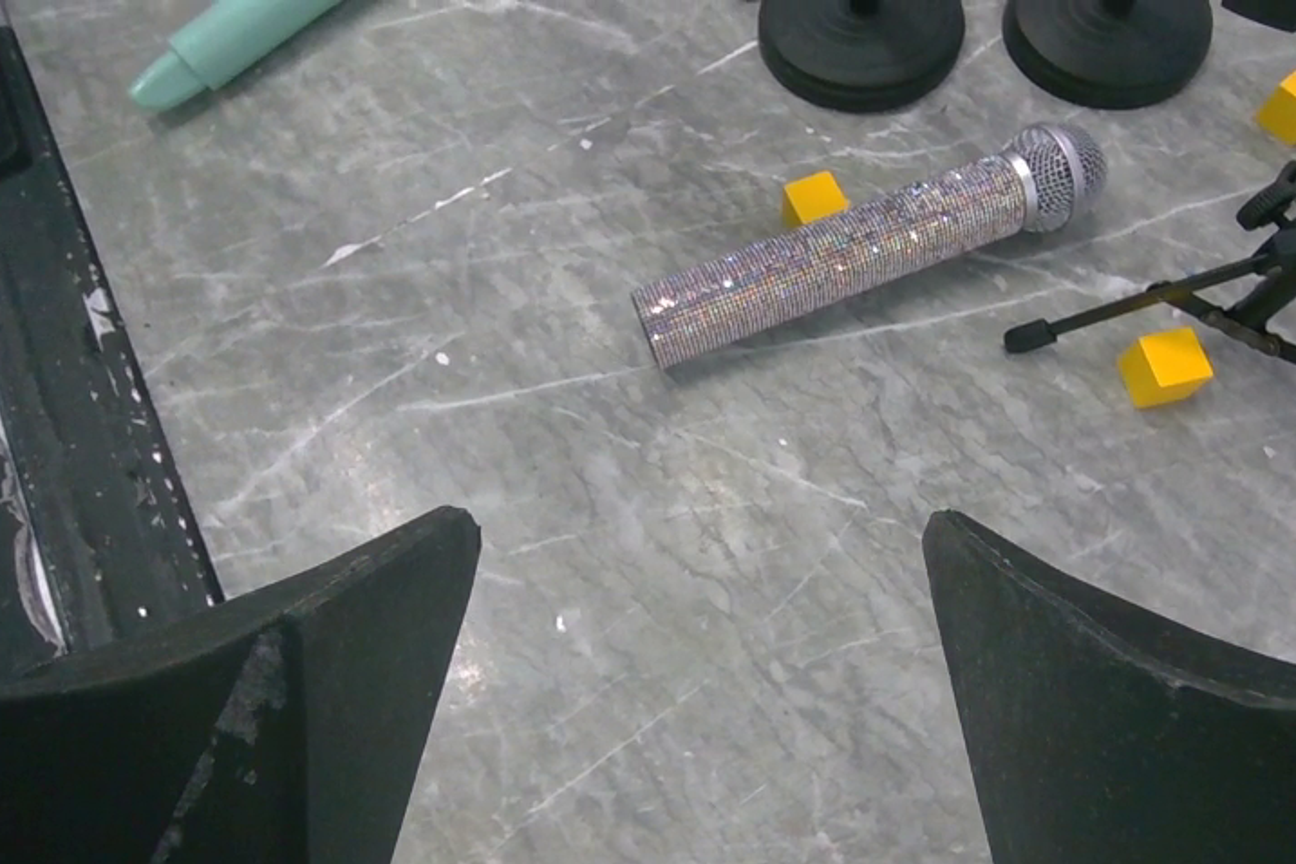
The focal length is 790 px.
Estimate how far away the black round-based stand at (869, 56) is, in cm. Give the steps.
Real size ~ 10.5 cm
Endpoints: (763, 56), (957, 56)
Apparent size = 957 - 763 = 194 px
Distance from the camera = focal length * real size / apparent size = 790 * 10.5 / 194 = 42.8 cm
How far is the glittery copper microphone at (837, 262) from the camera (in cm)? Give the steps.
Real size ~ 22.3 cm
Endpoints: (649, 340), (1102, 153)
Apparent size = sqrt((1102 - 649)**2 + (340 - 153)**2) = 490 px
Distance from the camera = focal length * real size / apparent size = 790 * 22.3 / 490 = 36.0 cm
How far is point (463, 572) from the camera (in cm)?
14.8
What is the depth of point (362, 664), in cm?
10.6
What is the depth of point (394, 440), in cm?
37.2
